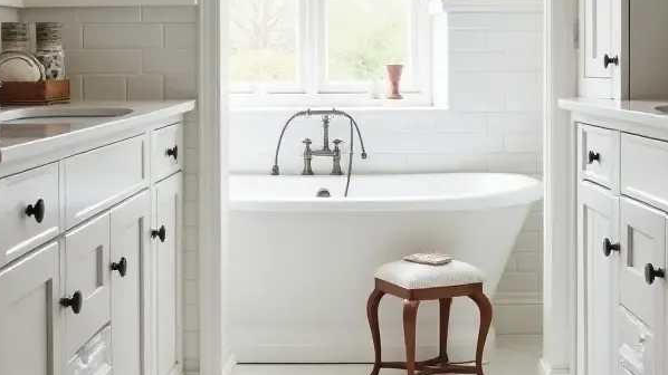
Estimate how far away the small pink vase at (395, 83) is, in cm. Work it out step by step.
Edge pixels: (394, 63), (394, 99)
Physical span: about 16.4 cm
Span in pixels = 99 - 63 = 36 px
Focal length: about 1220 px
Depth = focal length * physical span / span in pixels = 1220 * 16.4 / 36 = 555.8 cm
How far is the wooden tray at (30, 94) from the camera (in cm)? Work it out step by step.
Edge pixels: (0, 94), (70, 90)
Physical span: about 21.0 cm
Span in pixels = sqrt((70 - 0)^2 + (94 - 90)^2) = 70 px
Depth = focal length * physical span / span in pixels = 1220 * 21.0 / 70 = 366.0 cm
